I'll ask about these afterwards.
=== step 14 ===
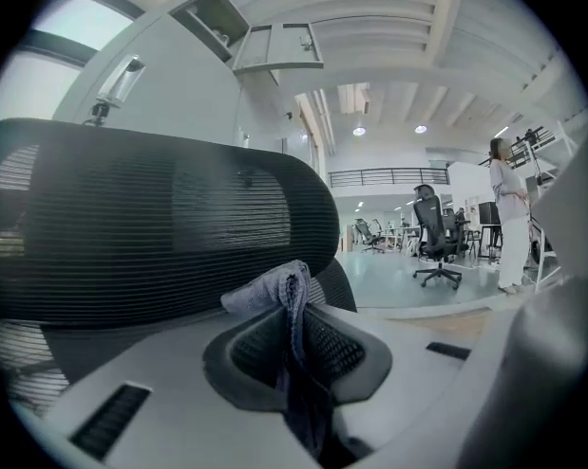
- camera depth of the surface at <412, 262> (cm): 259.0
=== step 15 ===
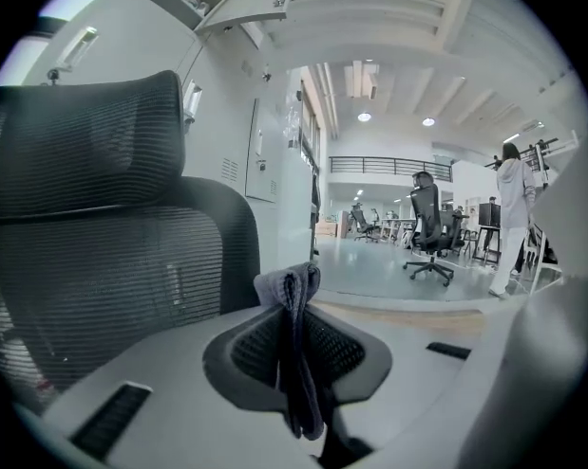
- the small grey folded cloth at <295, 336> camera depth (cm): 9.5
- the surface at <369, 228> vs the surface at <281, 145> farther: surface at <369, 228>
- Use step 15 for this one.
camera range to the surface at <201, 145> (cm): 29.9
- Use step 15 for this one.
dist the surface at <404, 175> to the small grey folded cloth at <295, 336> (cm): 766.7
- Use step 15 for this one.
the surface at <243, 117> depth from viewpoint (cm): 41.8
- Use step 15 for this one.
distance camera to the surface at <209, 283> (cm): 16.0
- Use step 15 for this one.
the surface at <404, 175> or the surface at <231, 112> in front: surface at <231, 112>
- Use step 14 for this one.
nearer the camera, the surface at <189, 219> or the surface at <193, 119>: surface at <189, 219>
